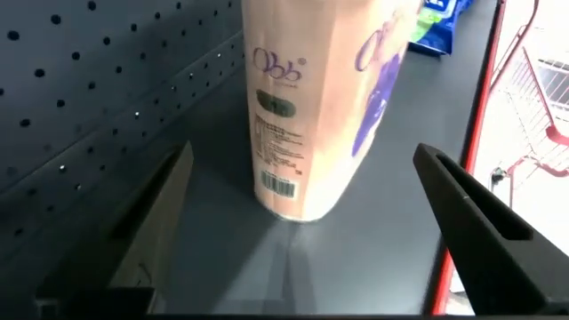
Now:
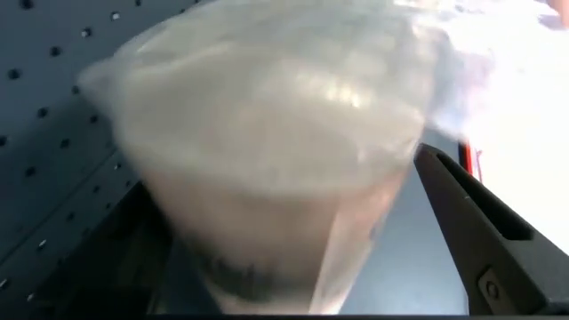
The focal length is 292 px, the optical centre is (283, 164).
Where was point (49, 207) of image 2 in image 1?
[146, 89]
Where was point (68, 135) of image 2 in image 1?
[166, 39]
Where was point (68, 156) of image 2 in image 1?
[163, 56]
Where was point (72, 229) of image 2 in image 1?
[155, 113]
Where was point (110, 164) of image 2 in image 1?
[186, 73]
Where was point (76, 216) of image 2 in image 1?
[158, 104]
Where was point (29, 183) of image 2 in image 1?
[139, 66]
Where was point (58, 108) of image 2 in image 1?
[164, 17]
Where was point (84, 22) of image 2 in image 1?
out of view
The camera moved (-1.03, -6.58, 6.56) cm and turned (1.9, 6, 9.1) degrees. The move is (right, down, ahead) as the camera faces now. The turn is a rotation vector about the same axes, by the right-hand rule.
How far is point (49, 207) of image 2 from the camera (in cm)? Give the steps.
In image 1: (146, 89)
Lens distortion: small
Without the rotation = (146, 89) rotated by (-1.9, -6, -9.1) degrees = (98, 121)
Parallax in y = 121 - 207 = -86 px
Pixels from centre = 121 - 164 = -43 px
Depth = (focal length * move down - pixels from centre * move ahead) / parallax = (292 * (-6.58) - (-43) * 6.56) / (-86) = (-1921.36 - (-282.08)) / (-86) = -1639.28 / (-86) = 19.1 cm
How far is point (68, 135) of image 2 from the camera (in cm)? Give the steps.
In image 1: (166, 39)
Lens distortion: small
Without the rotation = (166, 39) rotated by (-1.9, -6, -9.1) degrees = (112, 67)
Parallax in y = 67 - 135 = -68 px
Pixels from centre = 67 - 164 = -97 px
Depth = (focal length * move down - pixels from centre * move ahead) / parallax = (292 * (-6.58) - (-97) * 6.56) / (-68) = (-1921.36 - (-636.32)) / (-68) = -1285.04 / (-68) = 18.9 cm
